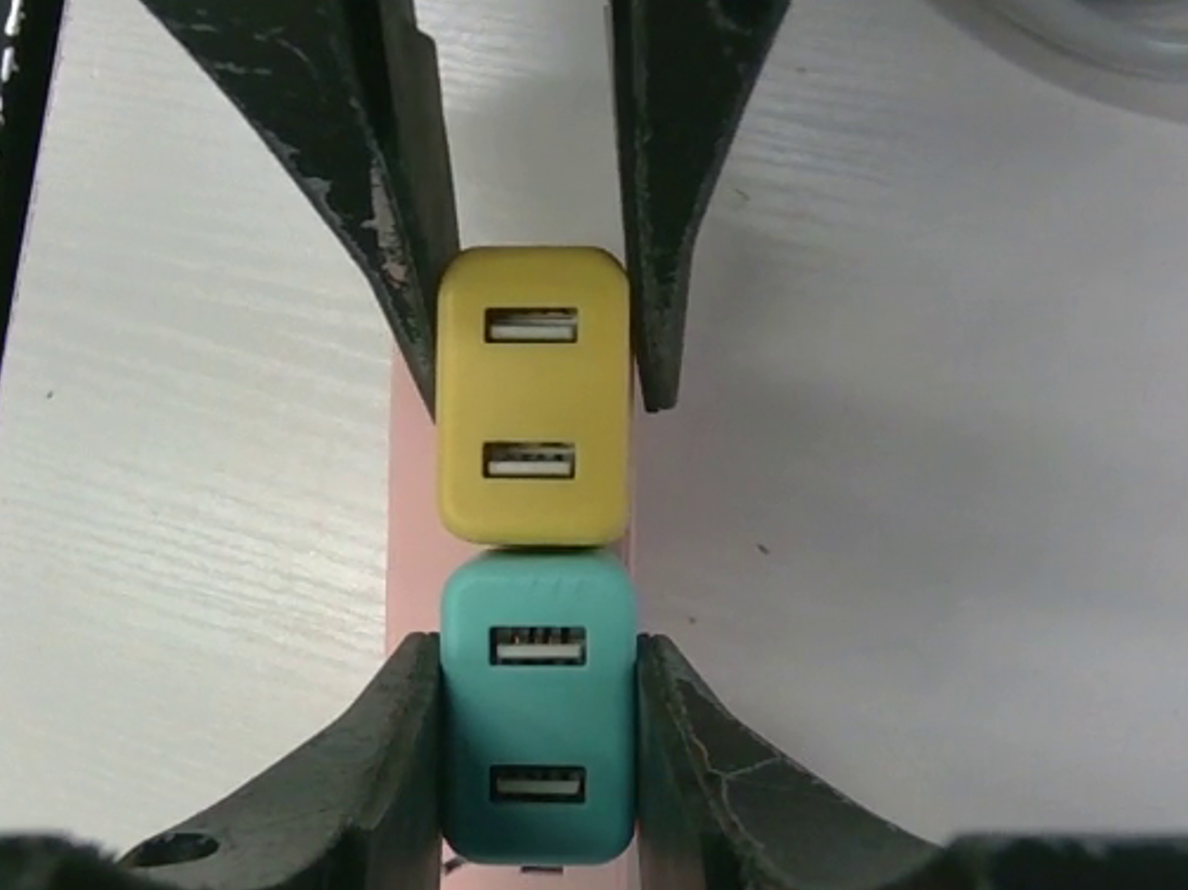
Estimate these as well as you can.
How far does the camera sit from the plug at <531, 301>? Round it. Reply in plain English. -> It's about 14 cm away.
Is the breadth of the plug at <531, 301> smaller than 5 cm? -> yes
Length of the plug at <531, 301> (longest side)? Round it. Reply in plain English. -> 4 cm, roughly.
What distance is the teal charger at <538, 640> from the camera at? Round it. Reply in plain English. -> The depth is 13 cm.
Any idea how far the teal charger at <538, 640> is from the plug at <531, 301>? Round it. Reply in plain English. -> Looks like 4 cm.
